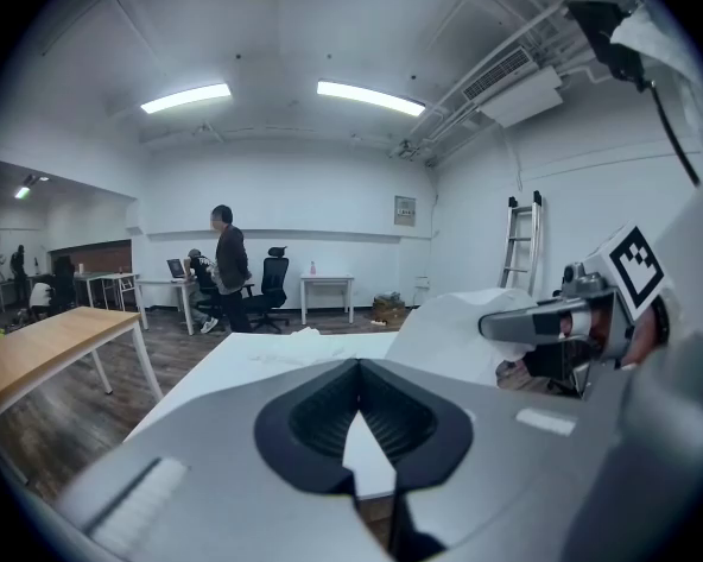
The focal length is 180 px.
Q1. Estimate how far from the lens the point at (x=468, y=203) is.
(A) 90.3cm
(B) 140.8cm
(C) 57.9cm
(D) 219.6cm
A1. D

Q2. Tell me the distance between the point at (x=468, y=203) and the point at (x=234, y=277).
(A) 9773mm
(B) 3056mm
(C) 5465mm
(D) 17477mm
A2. B

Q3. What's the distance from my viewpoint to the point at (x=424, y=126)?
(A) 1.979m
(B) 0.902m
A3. A

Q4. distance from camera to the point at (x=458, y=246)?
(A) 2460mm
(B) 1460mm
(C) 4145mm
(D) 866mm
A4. A

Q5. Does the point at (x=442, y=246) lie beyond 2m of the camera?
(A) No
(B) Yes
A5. B

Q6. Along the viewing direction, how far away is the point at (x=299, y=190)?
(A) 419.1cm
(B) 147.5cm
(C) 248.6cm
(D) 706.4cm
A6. C

